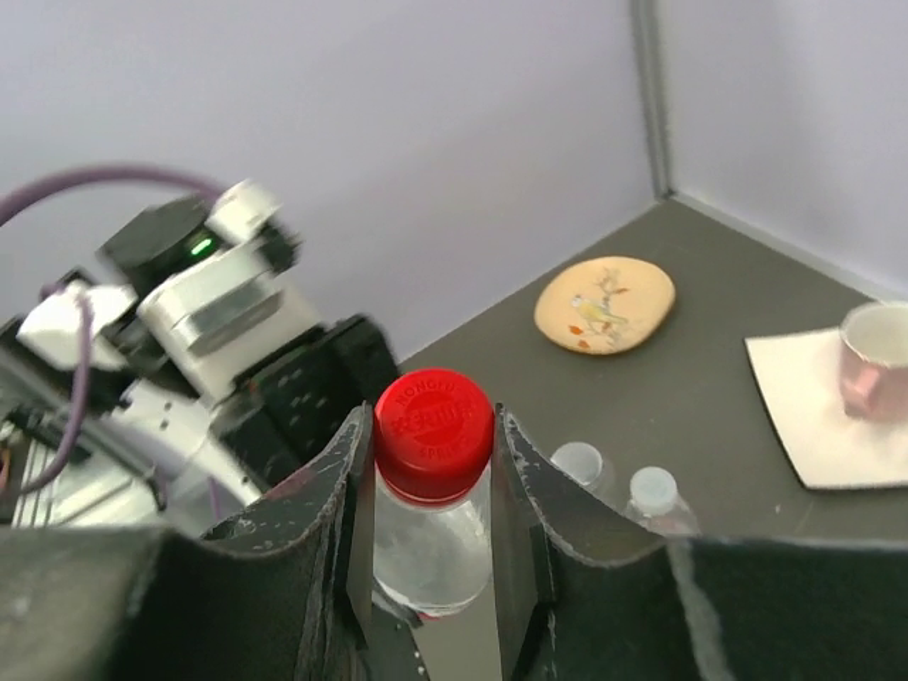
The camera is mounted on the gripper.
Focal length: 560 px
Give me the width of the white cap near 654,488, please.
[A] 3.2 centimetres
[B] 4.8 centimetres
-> A
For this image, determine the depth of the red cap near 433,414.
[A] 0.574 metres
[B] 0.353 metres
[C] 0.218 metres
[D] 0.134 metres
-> D
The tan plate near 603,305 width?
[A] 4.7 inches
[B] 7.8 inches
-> B
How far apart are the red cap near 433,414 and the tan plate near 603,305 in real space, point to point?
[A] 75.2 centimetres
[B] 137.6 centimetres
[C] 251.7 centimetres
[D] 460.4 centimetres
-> A
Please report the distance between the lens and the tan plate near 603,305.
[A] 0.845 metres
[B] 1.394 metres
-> A
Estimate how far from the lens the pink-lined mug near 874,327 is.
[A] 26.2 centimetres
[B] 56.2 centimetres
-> B
